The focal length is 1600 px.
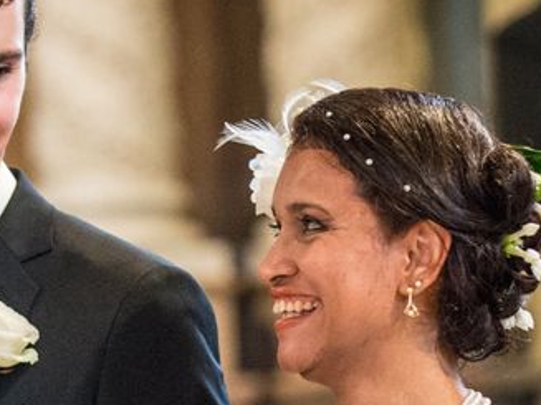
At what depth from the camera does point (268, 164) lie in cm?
233

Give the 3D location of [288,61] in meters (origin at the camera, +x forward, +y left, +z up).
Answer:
(6.97, -0.08, 0.61)

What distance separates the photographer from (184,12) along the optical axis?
22.8ft

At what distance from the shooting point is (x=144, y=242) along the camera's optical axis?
676 centimetres

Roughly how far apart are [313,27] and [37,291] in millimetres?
4899

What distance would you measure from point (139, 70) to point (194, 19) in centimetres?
32

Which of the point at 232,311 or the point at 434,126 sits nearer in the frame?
the point at 434,126

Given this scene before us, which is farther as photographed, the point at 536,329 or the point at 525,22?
the point at 536,329

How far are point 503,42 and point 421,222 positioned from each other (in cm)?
306

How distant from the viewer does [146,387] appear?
2127mm

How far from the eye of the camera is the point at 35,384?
2164 mm

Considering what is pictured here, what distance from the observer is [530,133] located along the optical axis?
4.85m

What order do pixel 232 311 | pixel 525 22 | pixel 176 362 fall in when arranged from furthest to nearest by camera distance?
pixel 232 311
pixel 525 22
pixel 176 362

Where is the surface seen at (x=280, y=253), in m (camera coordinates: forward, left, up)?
(2.18, -0.01, -0.07)

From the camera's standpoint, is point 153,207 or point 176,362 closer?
point 176,362

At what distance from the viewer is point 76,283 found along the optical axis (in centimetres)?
223

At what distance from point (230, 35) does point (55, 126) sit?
86cm

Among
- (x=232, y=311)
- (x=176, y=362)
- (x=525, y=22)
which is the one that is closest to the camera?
(x=176, y=362)

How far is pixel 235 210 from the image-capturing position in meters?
6.86

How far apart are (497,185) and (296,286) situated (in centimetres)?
31

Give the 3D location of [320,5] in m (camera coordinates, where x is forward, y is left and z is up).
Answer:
(7.05, -0.21, 0.86)

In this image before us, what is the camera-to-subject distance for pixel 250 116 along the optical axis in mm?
6972

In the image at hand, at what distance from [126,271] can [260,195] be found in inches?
10.3
